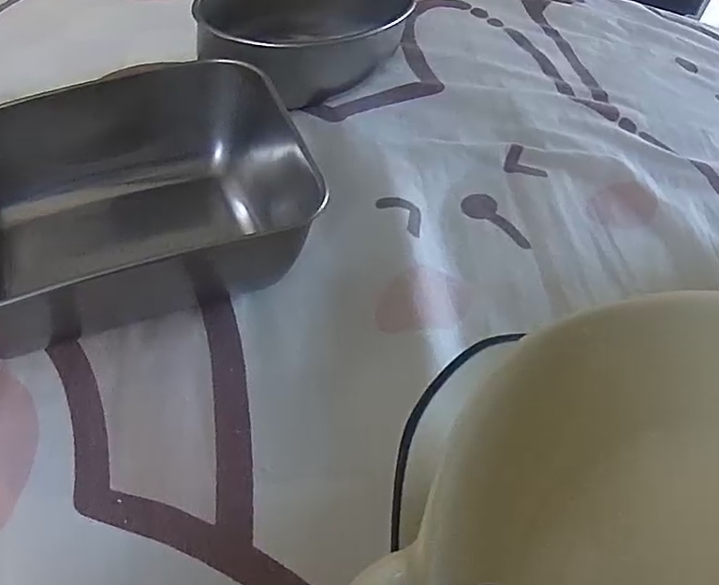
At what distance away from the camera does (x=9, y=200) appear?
0.258 metres

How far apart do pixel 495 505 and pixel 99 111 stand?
0.696ft

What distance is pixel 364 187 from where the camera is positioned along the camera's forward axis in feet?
0.988

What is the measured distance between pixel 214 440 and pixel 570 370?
0.112m

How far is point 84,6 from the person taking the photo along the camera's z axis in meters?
0.387

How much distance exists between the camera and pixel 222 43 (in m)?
0.295

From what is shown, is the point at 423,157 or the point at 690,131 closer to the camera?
the point at 423,157

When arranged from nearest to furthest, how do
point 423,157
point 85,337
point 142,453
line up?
point 142,453, point 85,337, point 423,157

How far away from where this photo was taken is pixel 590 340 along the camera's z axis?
0.570ft

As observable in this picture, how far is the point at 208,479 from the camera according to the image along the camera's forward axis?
203 millimetres

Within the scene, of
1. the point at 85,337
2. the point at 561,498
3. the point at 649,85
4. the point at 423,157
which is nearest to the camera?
the point at 561,498

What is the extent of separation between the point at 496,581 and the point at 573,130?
0.939ft

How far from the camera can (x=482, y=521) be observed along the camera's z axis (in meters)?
0.150

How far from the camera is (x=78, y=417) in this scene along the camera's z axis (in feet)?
0.687

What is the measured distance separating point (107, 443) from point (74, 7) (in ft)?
1.018

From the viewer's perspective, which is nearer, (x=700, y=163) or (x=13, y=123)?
(x=13, y=123)

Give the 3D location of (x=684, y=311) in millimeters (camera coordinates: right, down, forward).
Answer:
(89, 2, 175)

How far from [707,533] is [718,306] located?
0.065 m

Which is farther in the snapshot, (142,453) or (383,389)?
(383,389)

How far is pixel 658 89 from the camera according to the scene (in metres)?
0.436

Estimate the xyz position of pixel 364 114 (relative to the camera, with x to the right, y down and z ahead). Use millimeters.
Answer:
(2, -90, 340)

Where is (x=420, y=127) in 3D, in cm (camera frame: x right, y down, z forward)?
(3.0, -8.4, 34.0)

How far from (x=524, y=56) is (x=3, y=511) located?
383 mm
